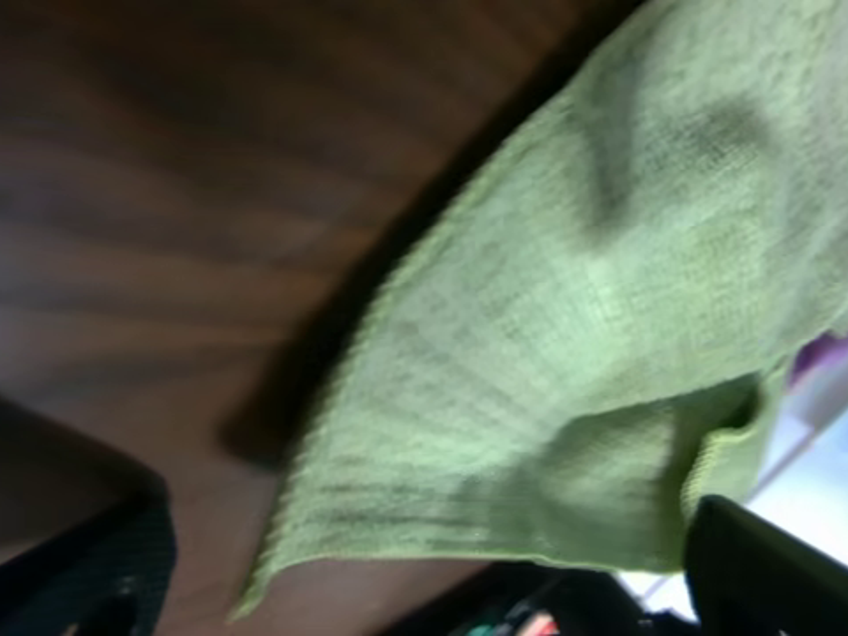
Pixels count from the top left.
> The cloth seen at (672, 232) — how far ahead of the fingertips along the approach axis?
(A) 58 mm
(B) 30 mm
(A)
> Is the cloth seen at (672, 232) on the gripper's right or left side?
(A) right
(B) left
(A)
